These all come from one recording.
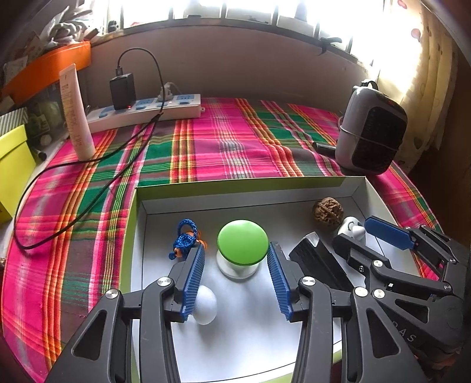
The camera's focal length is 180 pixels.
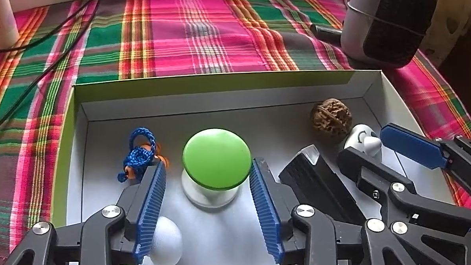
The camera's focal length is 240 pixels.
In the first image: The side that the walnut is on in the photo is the right.
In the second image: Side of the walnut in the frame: right.
